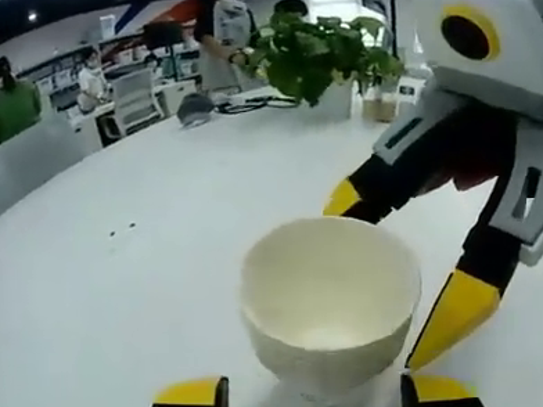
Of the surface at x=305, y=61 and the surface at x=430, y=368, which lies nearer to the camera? The surface at x=430, y=368.
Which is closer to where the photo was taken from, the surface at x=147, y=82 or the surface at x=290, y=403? The surface at x=290, y=403.
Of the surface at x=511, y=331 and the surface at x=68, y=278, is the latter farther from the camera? Yes.
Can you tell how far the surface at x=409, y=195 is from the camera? 16.2 cm.
